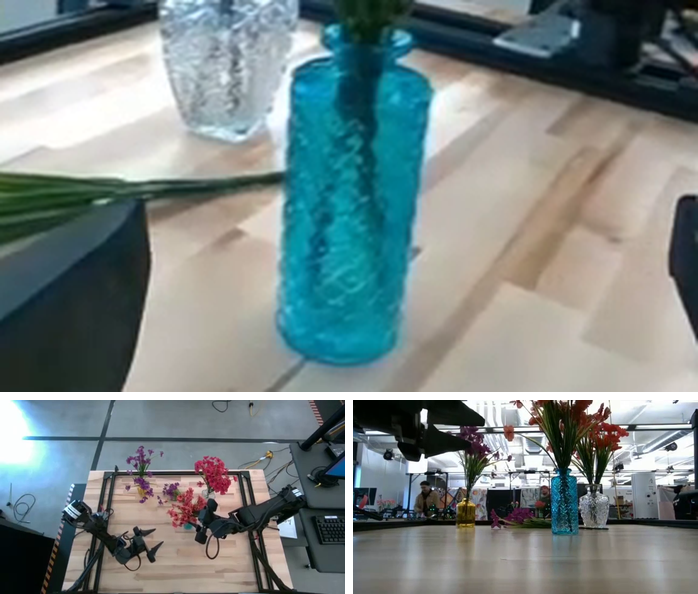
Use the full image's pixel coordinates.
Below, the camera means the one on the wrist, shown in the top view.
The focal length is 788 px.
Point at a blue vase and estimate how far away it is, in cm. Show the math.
Pixel: (355, 209)
Edge pixels: (283, 193), (418, 204)
Apparent size = √((418 - 283)² + (204 - 193)²) = 135 px
True size ≈ 5.3 cm
Distance = focal length × true size / apparent size = 788 × 5.3 / 135 = 30.9 cm
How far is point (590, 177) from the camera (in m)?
0.488
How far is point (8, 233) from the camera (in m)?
0.375
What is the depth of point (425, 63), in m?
0.652
